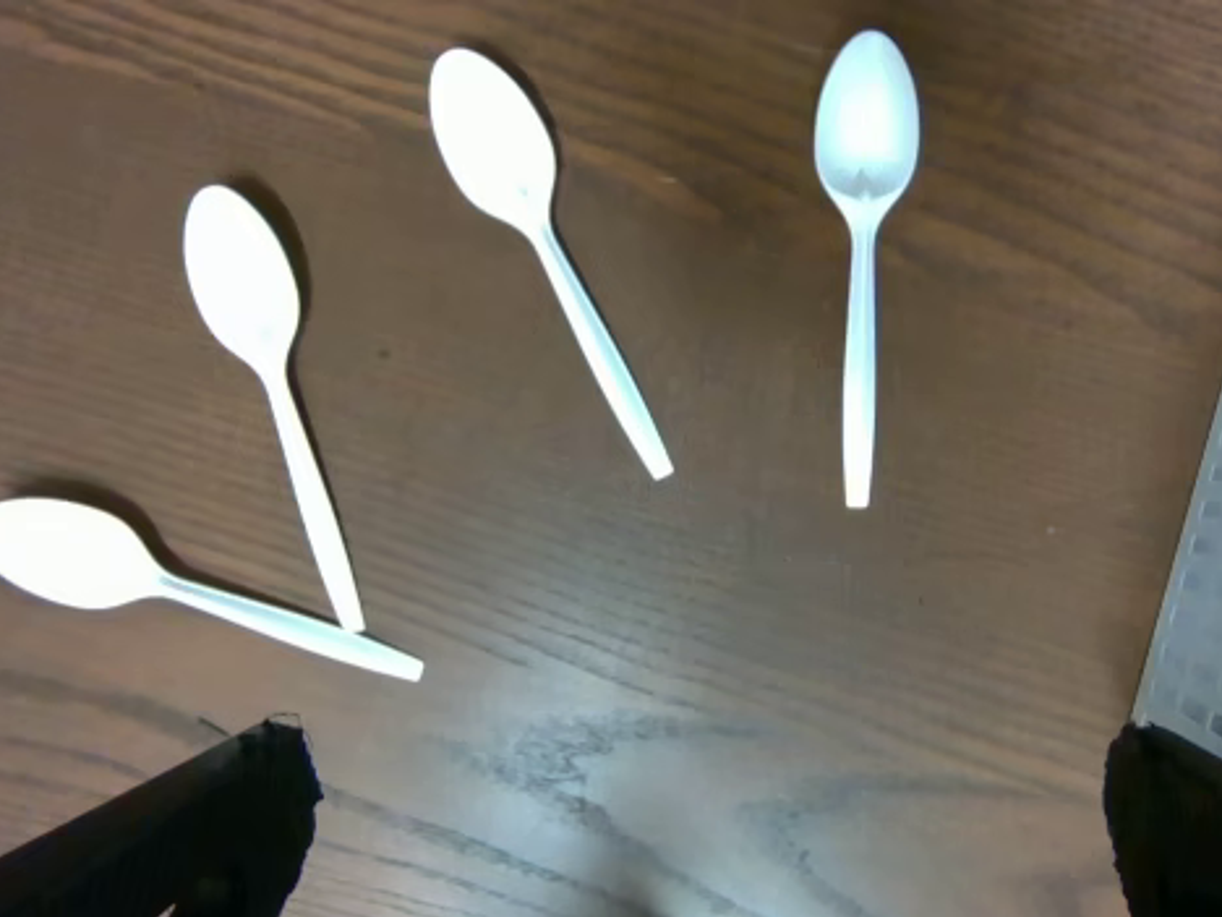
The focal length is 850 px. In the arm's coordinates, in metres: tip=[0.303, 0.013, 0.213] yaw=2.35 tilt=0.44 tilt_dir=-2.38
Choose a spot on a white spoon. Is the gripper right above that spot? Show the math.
White spoon: pixel (238, 270)
Going straight down, the gripper lands at: (693, 554)
Error right in the image ~ -0.166 m
Error up in the image ~ 0.102 m
Image right, in the arm's axes = (cos(yaw), sin(yaw)) = (cos(2.35), sin(2.35)) = (-0.703, 0.711)
Image up, in the arm's axes = (-sin(yaw), cos(yaw)) = (-0.711, -0.703)
Move = error right * image right + error up * image up = -0.166 * (-0.703, 0.711) + 0.102 * (-0.711, -0.703) = (0.044, -0.190) m
Goal = tip + move = (0.303, 0.013) + (0.044, -0.190) = (0.347, -0.177) m
Distance to move = sqrt(0.044**2 + (-0.190)**2) = 0.195 m
Lined up (within 0.02 m)? 0.195 >= 0.02, so no
